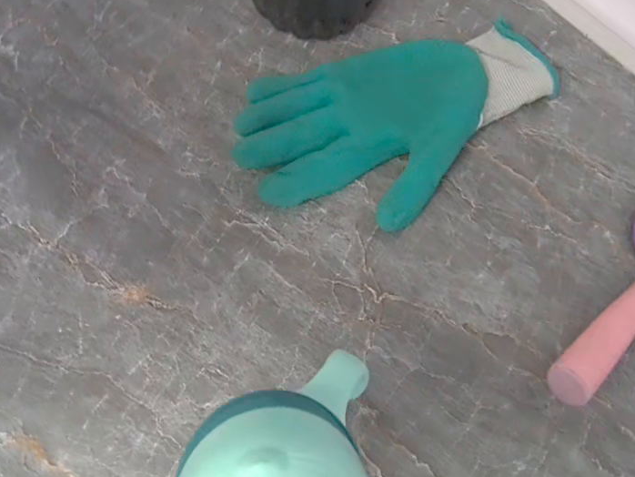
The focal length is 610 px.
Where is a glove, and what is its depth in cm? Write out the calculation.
Pixel: (404, 99)
Edges: (379, 50), (419, 213)
Apparent span = sqrt((419 - 379)^2 + (213 - 50)^2) = 168 px
Actual span ≈ 11.8 cm
Distance = focal length * actual span / apparent span = 610 * 11.8 / 168 = 42.8 cm
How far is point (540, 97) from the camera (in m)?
0.429
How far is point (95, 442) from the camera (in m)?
0.351
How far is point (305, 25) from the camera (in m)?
0.434
